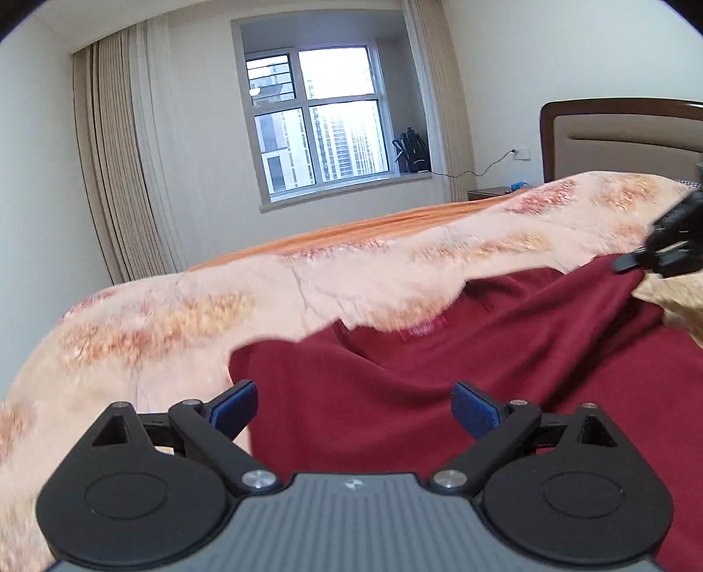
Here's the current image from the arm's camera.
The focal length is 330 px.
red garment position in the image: <396, 374>
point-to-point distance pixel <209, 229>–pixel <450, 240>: 2.22 m
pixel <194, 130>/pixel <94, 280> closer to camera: pixel <94, 280>
